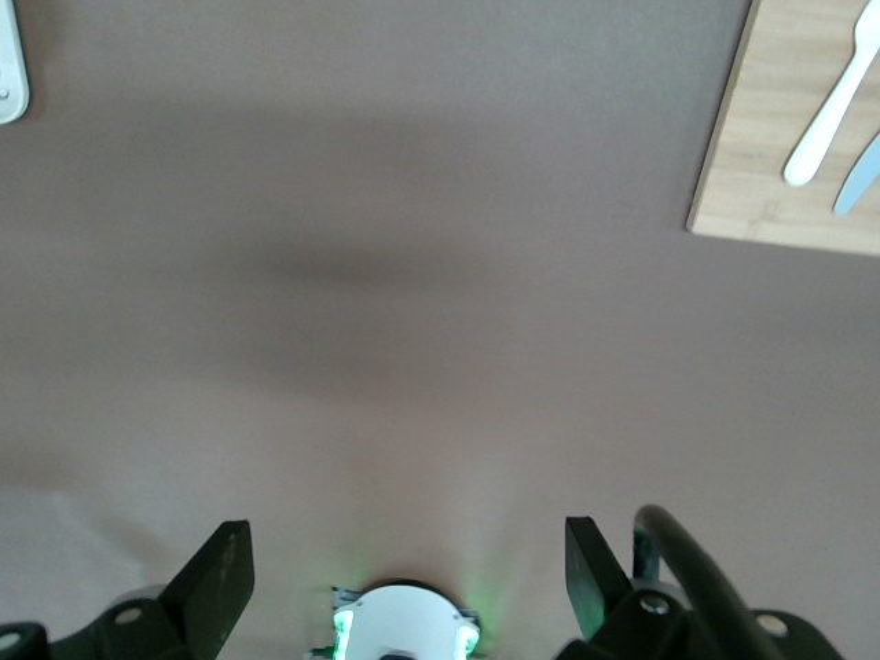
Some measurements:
Give the lateral move that would center the gripper on the wooden cutting board @ (795, 47). A rough figure will do. Don't use digits. right by two hundred sixty-eight millimetres
Can you tell how far the wooden cutting board @ (795, 47) is from the camera? A rough figure will do. Don't use digits. three hundred eighty-one millimetres
